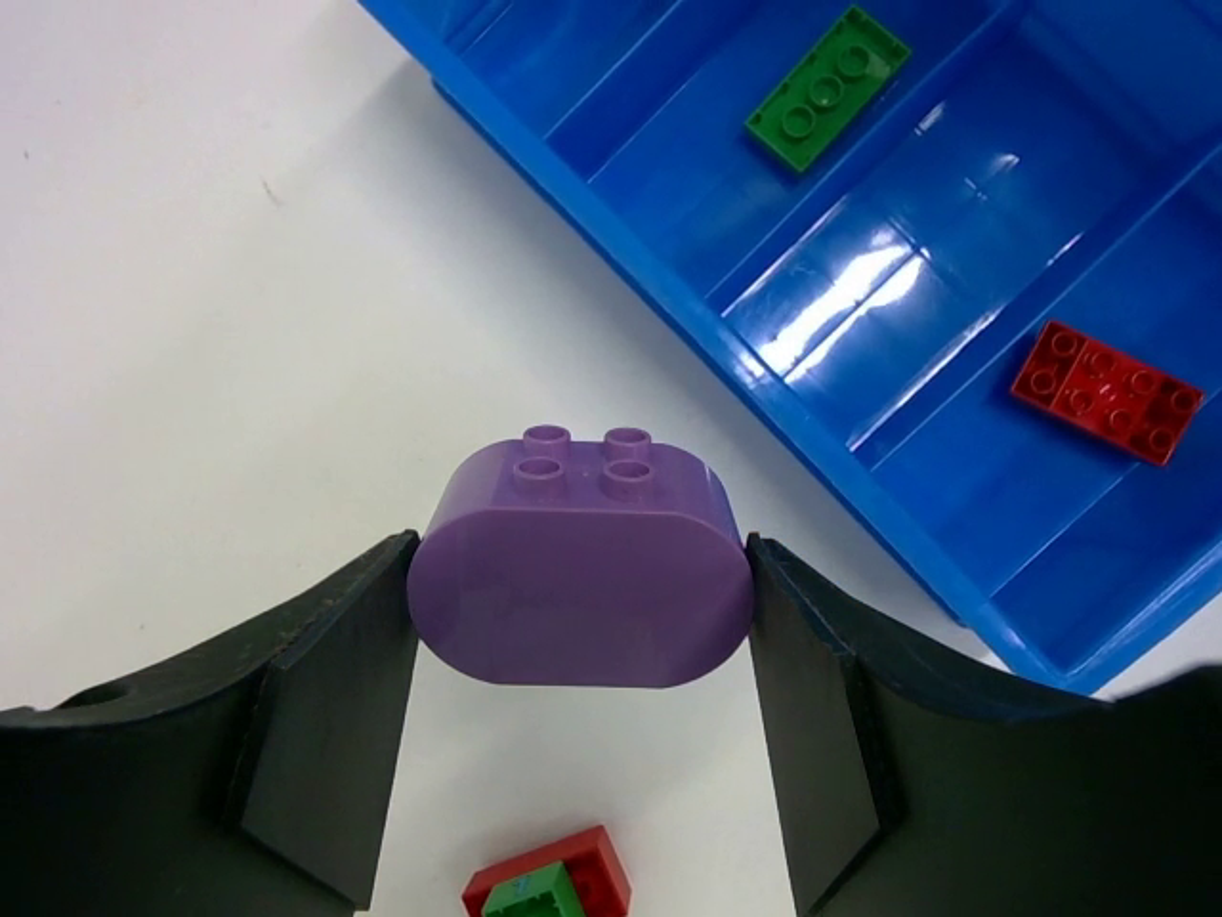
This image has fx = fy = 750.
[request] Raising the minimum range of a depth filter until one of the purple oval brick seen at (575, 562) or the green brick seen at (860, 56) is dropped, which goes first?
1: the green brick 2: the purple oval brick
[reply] 2: the purple oval brick
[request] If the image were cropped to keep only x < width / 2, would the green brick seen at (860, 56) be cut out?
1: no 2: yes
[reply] 2: yes
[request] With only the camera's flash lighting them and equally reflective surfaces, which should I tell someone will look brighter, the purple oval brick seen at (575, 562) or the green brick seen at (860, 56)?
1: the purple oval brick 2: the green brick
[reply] 1: the purple oval brick
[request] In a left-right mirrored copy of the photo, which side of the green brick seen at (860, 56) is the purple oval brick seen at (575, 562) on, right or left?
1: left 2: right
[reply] 2: right
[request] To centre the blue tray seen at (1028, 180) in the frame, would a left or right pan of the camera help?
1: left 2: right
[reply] 2: right
